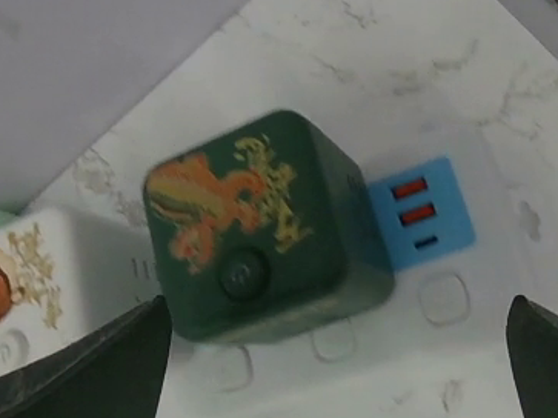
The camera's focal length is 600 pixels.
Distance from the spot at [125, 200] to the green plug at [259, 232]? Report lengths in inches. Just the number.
6.0
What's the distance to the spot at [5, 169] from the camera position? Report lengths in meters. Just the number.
0.302
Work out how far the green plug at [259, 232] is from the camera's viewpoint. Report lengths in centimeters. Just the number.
16.6
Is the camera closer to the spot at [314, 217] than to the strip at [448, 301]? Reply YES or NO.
YES
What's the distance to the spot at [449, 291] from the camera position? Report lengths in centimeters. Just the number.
20.0
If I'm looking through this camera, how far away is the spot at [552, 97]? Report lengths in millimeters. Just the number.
228
